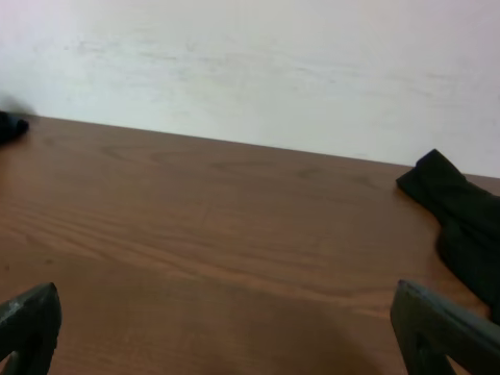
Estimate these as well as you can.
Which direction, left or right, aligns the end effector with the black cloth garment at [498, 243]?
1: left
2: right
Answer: 2
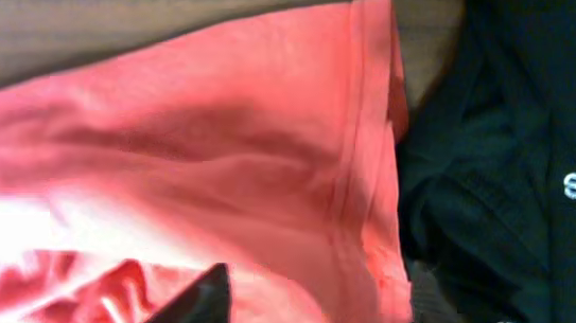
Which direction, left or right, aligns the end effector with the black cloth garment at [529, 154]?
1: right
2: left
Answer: 1
